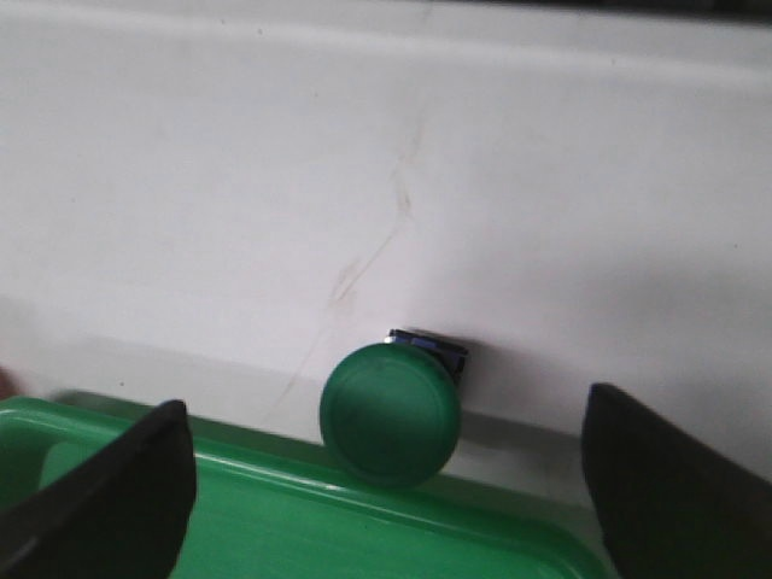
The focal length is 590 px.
| nearer to end effector the green button vs the green tray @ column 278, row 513 | the green button |
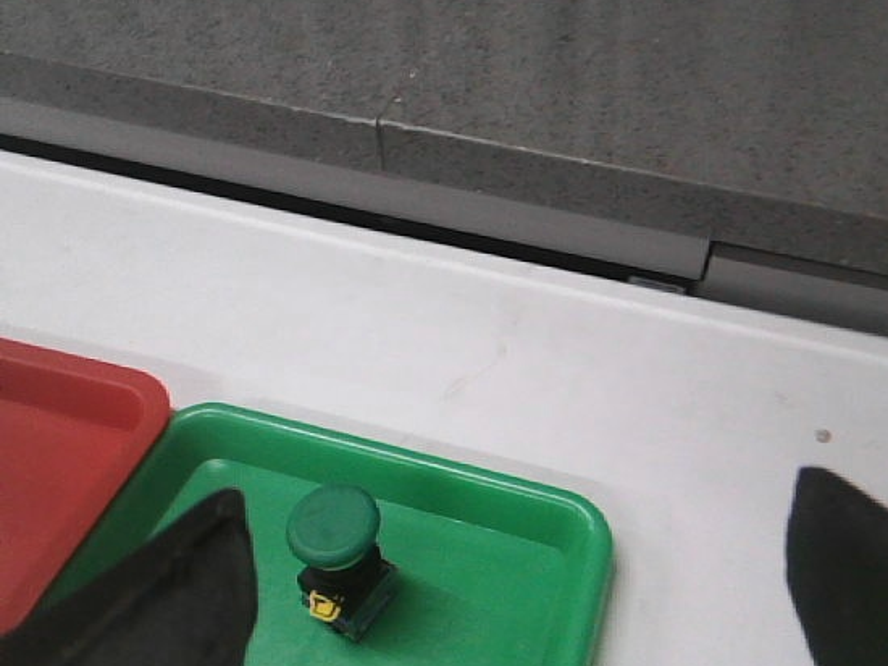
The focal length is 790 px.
| nearer to end effector the green button vs the green tray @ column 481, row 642 | the green button |
